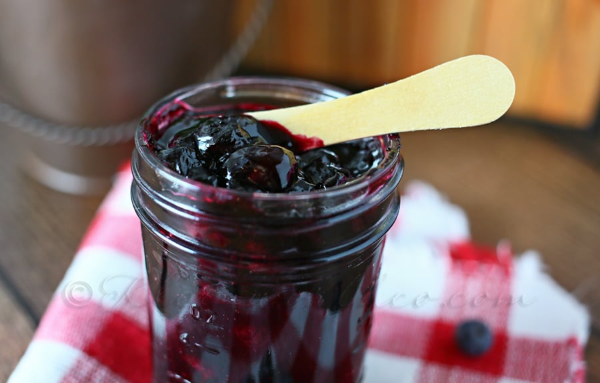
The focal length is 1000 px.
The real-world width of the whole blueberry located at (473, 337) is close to 1.2 cm.
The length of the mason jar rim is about 6.6 cm.
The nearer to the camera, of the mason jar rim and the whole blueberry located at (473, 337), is the mason jar rim.
